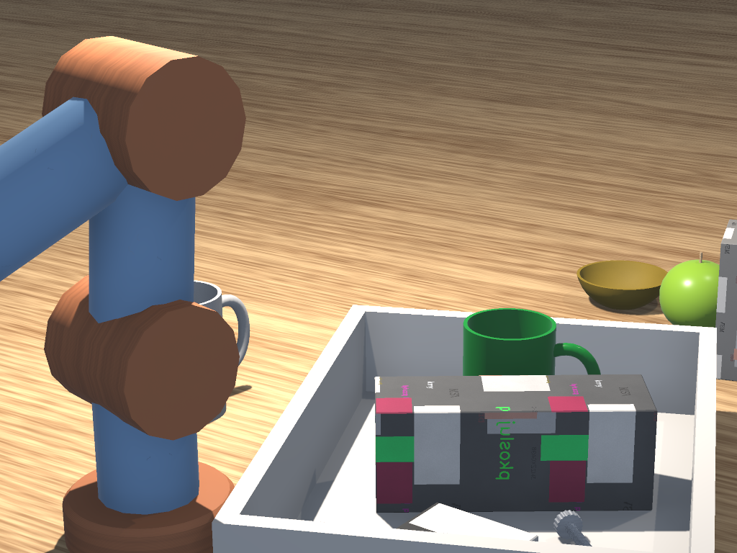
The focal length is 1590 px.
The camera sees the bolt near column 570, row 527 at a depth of 1086 mm.
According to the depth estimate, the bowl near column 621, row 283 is 1587 mm from the camera.
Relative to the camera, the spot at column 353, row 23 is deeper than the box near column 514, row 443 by 1987 mm.
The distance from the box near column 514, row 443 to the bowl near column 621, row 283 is 504 mm.
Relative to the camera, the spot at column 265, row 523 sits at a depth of 968 mm.
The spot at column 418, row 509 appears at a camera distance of 1135 mm.
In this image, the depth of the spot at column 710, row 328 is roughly 1279 mm.
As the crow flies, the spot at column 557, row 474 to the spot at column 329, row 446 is 189 mm.
